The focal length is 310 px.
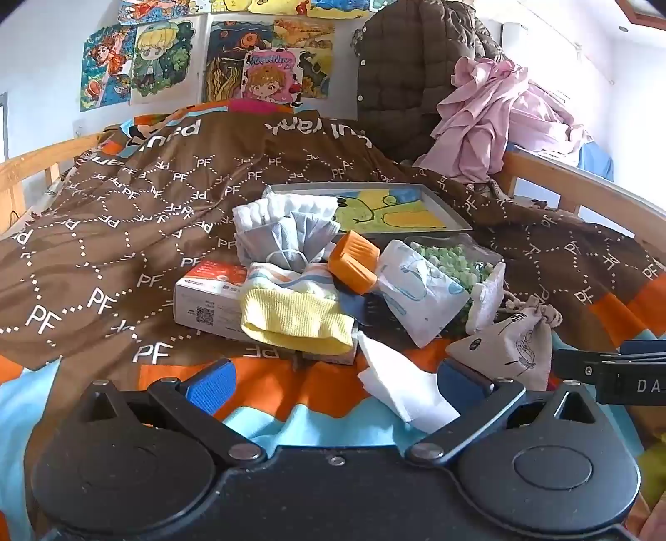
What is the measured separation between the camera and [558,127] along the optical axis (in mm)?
579

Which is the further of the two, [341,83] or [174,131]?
[341,83]

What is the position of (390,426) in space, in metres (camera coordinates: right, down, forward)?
(0.039, 0.101, 0.208)

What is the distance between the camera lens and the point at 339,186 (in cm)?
67.7

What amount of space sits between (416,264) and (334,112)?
1167 millimetres

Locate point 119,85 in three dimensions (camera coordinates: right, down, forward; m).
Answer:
(-0.888, -0.826, 0.831)

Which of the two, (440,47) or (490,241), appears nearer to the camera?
(490,241)

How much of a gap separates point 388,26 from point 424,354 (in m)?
1.072

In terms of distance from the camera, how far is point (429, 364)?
286 millimetres

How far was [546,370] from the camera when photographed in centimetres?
24.4

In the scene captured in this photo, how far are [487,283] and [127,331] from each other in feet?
1.205

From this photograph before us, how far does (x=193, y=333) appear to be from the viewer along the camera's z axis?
28.0cm

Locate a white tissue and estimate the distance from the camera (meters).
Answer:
[402,391], 0.217 meters

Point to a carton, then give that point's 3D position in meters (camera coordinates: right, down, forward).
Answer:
(208, 300), at (-0.121, 0.012, 0.277)

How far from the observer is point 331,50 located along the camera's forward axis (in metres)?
1.054

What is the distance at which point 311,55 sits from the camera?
1.043 m

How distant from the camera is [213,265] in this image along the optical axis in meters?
0.328

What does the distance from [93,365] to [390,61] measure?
110.7 centimetres

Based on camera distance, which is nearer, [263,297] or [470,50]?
[263,297]
